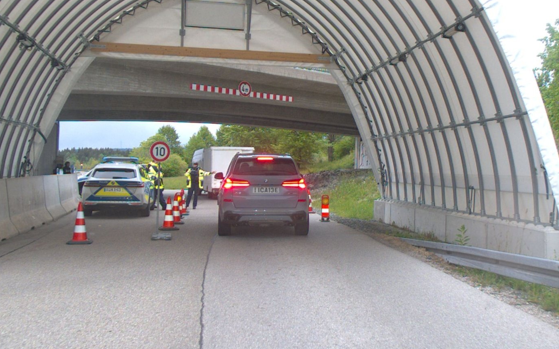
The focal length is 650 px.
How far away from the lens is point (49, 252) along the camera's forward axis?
37.7 ft

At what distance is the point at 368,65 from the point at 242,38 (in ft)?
13.5

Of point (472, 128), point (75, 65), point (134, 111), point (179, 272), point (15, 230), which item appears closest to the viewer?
point (179, 272)

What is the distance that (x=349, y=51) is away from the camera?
1828 centimetres

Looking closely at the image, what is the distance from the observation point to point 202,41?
19.3 meters

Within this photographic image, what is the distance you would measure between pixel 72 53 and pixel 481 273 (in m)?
12.9

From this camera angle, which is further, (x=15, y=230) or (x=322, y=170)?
(x=322, y=170)

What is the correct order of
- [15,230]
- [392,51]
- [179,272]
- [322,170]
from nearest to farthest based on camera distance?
[179,272] → [15,230] → [392,51] → [322,170]

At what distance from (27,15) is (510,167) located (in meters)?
9.80

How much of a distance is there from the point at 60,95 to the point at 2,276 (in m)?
10.6

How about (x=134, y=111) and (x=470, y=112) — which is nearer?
(x=470, y=112)

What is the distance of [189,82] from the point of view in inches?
1230

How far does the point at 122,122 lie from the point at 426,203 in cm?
2830

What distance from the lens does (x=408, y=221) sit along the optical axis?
55.3 ft

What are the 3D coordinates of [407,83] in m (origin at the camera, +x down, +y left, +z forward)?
(-2.09, -3.08, 15.56)

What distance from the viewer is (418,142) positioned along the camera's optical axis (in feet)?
53.7

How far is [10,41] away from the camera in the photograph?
13535 mm

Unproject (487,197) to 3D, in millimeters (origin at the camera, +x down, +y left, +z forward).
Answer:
(464, -4279, 13211)

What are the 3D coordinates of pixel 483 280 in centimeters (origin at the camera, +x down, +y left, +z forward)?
(140, -284, 892)

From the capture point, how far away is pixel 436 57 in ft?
43.5

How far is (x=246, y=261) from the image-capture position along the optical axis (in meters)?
10.6

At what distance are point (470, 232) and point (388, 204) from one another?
230 inches
